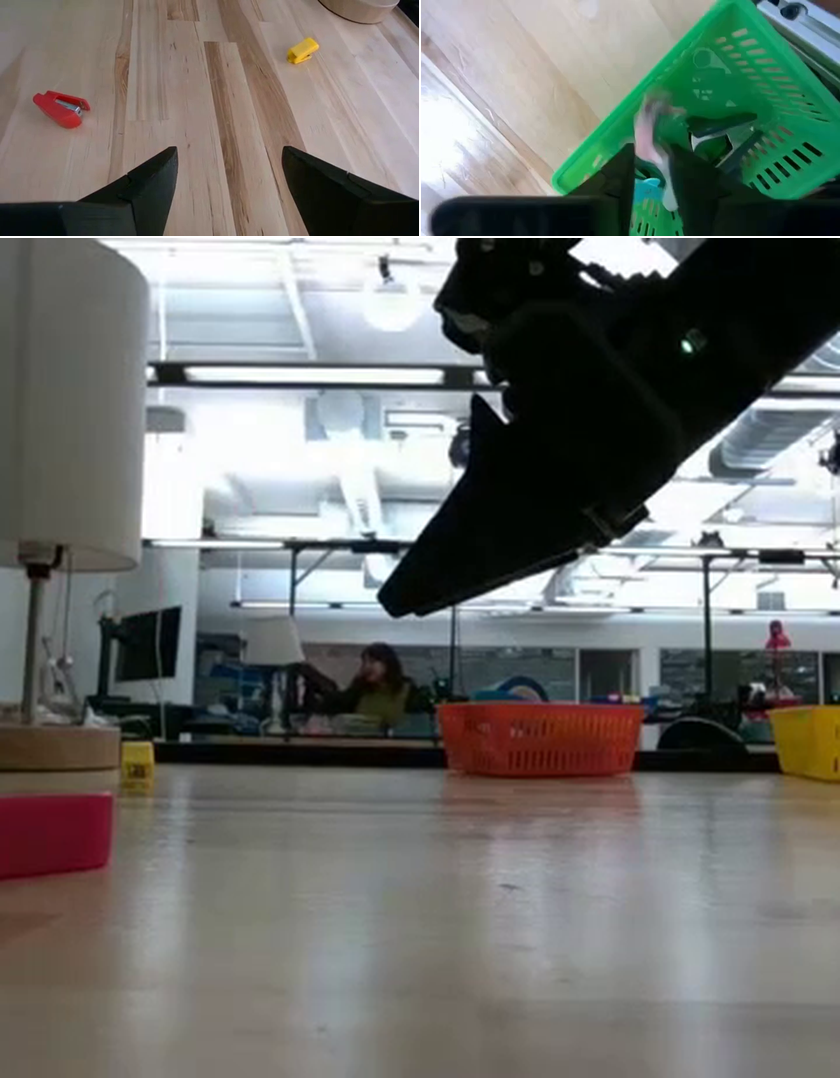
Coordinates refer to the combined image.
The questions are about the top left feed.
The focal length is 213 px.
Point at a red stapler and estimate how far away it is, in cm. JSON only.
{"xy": [61, 107], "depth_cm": 17.8}
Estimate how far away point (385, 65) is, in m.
0.314
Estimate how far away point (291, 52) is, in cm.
27.3
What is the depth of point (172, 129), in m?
0.203
